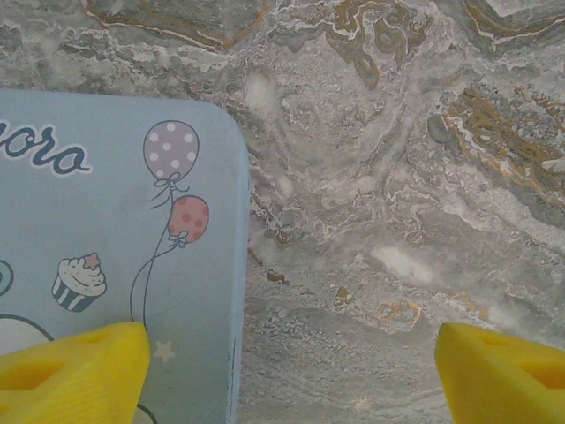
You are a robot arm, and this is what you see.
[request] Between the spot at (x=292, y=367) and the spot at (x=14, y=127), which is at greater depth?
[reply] spot at (x=292, y=367)
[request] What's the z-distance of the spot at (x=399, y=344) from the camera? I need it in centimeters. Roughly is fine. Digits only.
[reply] 17
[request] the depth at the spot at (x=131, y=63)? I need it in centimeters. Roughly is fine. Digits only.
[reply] 17
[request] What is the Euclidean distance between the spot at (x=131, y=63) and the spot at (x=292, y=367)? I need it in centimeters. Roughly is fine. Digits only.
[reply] 17
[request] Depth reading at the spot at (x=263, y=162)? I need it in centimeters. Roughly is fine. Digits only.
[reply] 17
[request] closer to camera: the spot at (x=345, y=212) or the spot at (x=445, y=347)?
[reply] spot at (x=445, y=347)
